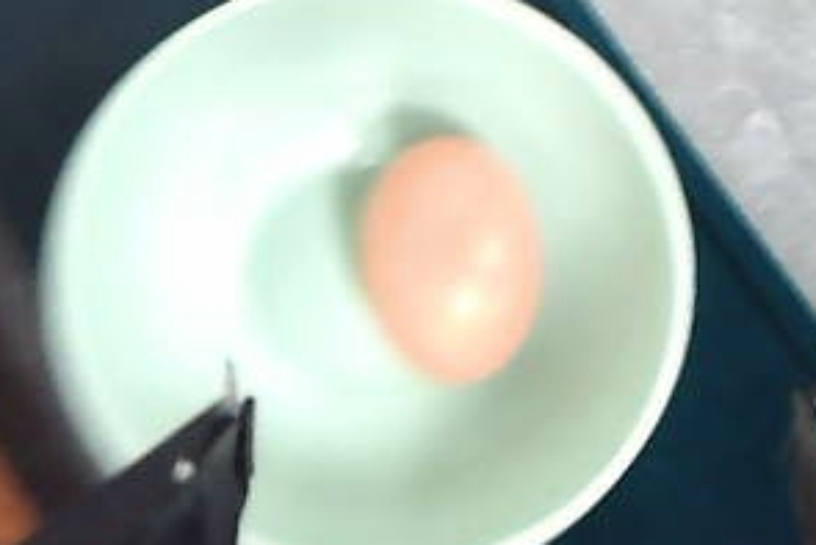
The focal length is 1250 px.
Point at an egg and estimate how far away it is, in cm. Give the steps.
Pixel: (449, 225)
Edges: (450, 136), (450, 383)
Size in pixels = 383 - 136 = 247 px
Real size ~ 6.0 cm
Depth = focal length * real size / size in pixels = 1250 * 6.0 / 247 = 30.4 cm
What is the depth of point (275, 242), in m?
0.32
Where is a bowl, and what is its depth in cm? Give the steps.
Pixel: (197, 255)
Edges: (119, 86), (624, 467)
Size in pixels = sqrt((624 - 119)**2 + (467 - 86)**2) = 633 px
Real size ~ 13.8 cm
Depth = focal length * real size / size in pixels = 1250 * 13.8 / 633 = 27.3 cm
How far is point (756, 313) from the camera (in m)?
0.34
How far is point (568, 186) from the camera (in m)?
0.31
